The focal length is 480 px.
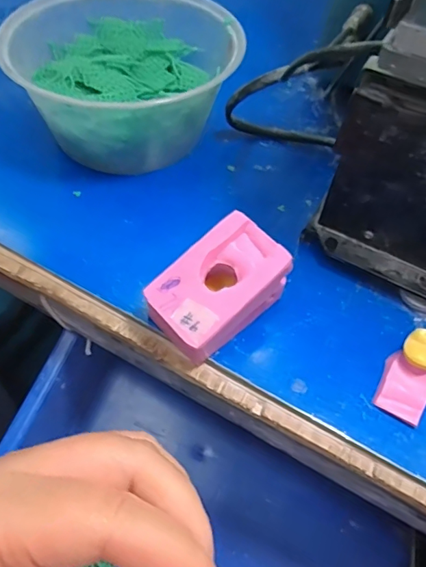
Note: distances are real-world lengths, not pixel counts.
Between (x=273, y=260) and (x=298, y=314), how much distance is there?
0.052 metres

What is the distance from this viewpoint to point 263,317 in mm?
287

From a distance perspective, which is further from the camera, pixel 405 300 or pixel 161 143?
pixel 161 143

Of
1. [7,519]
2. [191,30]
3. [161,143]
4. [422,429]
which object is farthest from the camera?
[191,30]

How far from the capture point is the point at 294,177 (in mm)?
361

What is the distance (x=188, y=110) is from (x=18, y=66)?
130mm

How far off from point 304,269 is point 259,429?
3.99 inches

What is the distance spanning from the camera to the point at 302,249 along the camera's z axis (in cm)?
32.0

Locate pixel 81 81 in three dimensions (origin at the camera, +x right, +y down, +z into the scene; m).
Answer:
(-0.094, -0.145, 0.332)

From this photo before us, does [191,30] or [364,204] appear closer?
[364,204]

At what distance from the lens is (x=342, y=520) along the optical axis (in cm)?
35.6

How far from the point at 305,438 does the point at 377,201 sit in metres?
0.137

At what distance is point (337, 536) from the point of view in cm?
35.1

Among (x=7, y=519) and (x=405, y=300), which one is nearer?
(x=7, y=519)

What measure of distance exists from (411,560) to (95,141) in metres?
0.351

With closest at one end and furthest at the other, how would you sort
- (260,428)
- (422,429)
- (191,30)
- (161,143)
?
1. (422,429)
2. (260,428)
3. (161,143)
4. (191,30)

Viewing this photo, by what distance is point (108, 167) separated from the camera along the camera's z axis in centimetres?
35.2

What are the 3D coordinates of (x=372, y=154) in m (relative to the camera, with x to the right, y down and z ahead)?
(0.083, -0.068, 0.254)

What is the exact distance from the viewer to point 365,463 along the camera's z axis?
9.73 inches

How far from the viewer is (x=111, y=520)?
0.128 m

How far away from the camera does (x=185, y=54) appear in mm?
370

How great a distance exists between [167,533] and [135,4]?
38.3cm

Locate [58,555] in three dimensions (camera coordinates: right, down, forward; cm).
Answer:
(-3.9, 6.8, 12.2)
